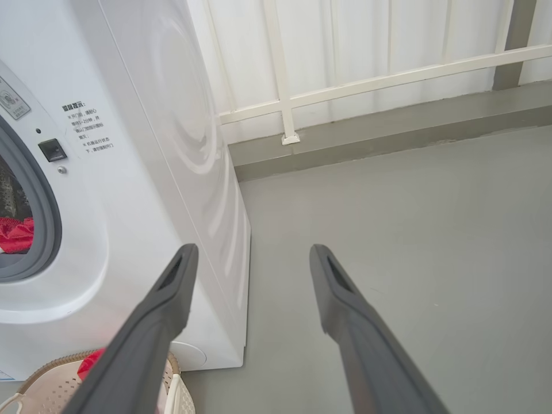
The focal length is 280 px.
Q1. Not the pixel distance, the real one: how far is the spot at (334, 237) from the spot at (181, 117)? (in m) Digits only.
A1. 0.498

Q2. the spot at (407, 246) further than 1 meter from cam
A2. No

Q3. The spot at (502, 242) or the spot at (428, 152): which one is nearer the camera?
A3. spot at (502, 242)

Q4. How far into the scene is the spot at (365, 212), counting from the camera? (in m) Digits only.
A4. 0.791

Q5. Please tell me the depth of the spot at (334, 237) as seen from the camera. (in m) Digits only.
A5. 0.739

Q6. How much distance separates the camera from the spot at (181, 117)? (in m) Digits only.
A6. 0.377

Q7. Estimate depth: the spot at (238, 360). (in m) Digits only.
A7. 0.472

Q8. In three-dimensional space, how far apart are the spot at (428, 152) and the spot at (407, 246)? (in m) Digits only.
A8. 0.453

